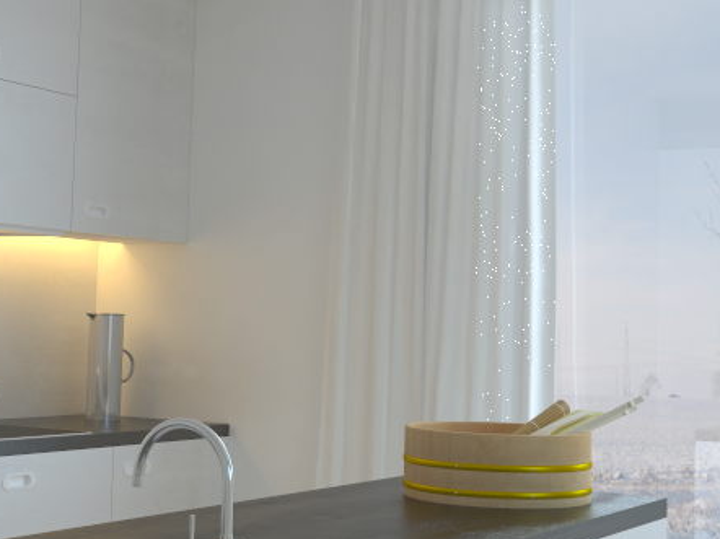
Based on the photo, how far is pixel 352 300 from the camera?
451 centimetres

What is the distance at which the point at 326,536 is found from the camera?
7.56 feet

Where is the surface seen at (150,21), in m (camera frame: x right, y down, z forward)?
(-0.69, -0.82, 4.73)

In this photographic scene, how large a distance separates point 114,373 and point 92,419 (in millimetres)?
167

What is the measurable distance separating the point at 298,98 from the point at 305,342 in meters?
0.80

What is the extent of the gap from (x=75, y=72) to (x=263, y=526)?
7.79 ft

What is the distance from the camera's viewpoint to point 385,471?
4.39m

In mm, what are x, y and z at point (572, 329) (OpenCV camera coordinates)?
(631, 178, 4318)

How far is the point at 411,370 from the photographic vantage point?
172 inches

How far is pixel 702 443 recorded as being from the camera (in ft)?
13.5

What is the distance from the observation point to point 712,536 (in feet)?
13.4

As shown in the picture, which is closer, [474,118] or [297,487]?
[474,118]

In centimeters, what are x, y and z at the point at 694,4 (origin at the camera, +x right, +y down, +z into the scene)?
(97, -77, 418)

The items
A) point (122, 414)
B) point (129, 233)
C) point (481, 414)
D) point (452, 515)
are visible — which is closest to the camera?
point (452, 515)

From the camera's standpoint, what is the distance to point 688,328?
4.15m

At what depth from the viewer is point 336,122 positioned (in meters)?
4.65

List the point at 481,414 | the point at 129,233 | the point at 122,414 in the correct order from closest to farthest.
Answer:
the point at 481,414, the point at 129,233, the point at 122,414

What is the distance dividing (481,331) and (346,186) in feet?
2.16

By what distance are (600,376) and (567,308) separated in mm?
224

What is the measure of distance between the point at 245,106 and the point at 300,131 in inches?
9.5

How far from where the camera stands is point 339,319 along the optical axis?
4.51 m

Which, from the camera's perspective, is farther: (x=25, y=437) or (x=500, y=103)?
(x=500, y=103)

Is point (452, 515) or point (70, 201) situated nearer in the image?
point (452, 515)
